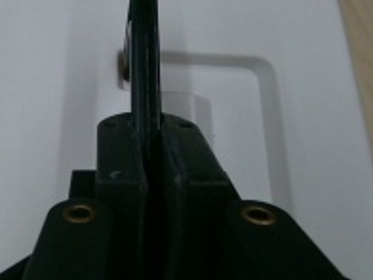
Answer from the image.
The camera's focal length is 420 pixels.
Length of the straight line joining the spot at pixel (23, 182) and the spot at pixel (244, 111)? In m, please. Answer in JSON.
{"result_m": 0.089}
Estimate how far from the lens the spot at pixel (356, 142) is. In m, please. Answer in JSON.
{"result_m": 0.171}
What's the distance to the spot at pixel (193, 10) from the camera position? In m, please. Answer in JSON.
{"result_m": 0.169}
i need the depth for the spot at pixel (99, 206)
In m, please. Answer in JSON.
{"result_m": 0.071}
